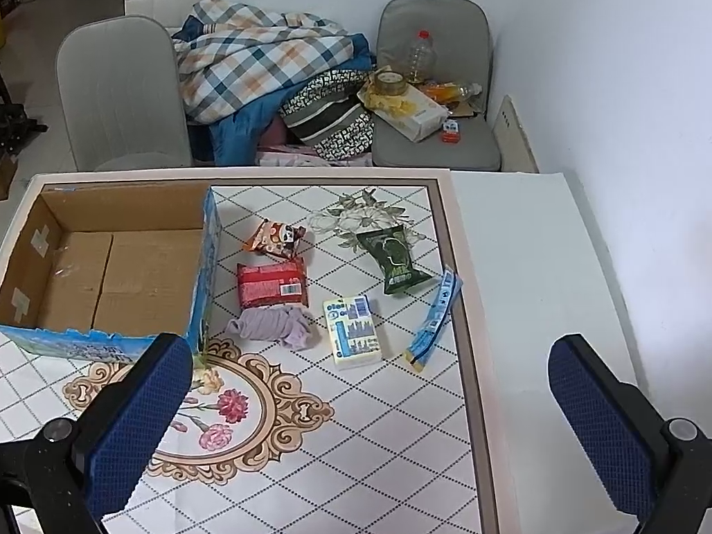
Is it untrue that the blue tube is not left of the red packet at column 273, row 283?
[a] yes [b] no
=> b
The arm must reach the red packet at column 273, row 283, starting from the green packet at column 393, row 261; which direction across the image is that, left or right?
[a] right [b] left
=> b
